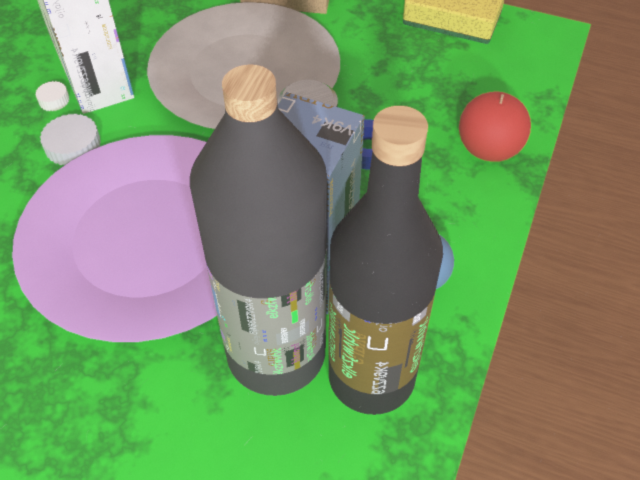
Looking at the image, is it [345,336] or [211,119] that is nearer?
[345,336]

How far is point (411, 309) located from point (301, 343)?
11.6 cm

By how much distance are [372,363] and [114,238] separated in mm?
313

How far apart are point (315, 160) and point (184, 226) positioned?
1.005 feet

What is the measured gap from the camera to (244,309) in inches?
21.33

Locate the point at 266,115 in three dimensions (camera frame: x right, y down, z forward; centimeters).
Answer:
(-3.0, -7.0, 43.1)

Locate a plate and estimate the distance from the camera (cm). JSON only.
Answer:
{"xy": [230, 44], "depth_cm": 91.8}

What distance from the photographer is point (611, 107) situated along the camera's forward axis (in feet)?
6.647

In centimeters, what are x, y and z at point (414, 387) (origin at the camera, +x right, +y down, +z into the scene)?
(8.1, 12.6, 65.5)

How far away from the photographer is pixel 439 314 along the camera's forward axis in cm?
69.8

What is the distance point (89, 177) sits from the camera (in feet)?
2.569

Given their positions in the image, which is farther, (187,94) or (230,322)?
(187,94)

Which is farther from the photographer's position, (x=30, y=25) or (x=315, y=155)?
(x=30, y=25)

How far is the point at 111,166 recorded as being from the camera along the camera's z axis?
792 mm

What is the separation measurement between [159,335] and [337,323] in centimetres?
19.3

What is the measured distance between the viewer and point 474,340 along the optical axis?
0.682 metres

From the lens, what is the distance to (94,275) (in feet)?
2.361

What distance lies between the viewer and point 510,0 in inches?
90.57
